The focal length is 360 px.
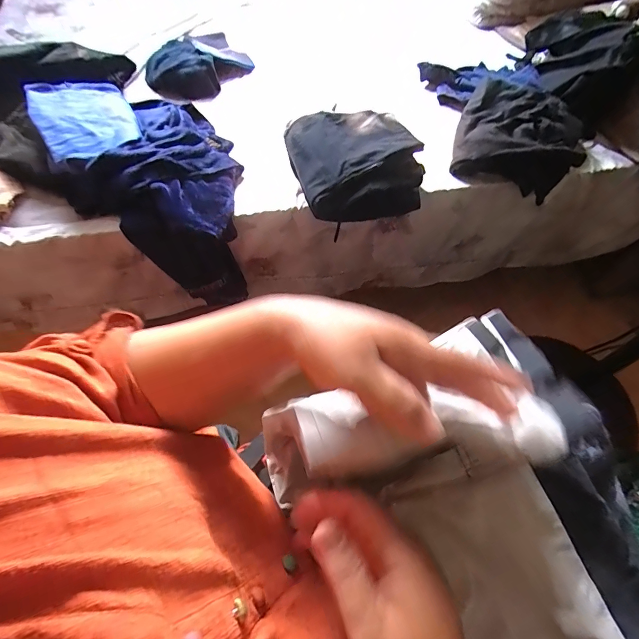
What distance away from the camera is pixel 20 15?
833 millimetres

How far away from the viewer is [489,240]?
2.767ft

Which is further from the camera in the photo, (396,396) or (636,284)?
(636,284)

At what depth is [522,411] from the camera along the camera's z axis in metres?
0.276

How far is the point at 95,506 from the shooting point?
208 mm

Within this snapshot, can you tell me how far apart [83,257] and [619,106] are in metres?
1.085

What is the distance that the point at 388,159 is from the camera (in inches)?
25.79

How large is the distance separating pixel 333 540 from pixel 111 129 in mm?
770

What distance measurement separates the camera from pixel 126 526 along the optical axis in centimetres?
21.3

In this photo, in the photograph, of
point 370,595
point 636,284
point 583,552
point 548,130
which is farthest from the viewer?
point 636,284

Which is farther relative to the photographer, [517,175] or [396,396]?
[517,175]

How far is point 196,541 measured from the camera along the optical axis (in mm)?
240

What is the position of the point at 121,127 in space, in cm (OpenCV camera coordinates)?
(-37.2, -36.1, 68.3)

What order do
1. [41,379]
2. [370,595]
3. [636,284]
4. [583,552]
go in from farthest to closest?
[636,284] > [583,552] > [41,379] > [370,595]

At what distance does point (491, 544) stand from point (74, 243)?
736 mm

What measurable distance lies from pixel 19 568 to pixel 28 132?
0.815m

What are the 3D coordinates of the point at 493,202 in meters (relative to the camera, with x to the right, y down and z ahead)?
(0.356, -0.241, 0.748)

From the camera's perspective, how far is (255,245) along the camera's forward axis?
2.410ft

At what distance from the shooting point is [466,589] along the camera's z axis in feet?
1.017

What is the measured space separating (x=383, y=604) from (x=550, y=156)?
79.4cm

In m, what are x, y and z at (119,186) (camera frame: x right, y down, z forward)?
(-0.347, -0.231, 0.630)

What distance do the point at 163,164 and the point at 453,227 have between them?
23.12 inches

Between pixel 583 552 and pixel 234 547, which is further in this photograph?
pixel 583 552
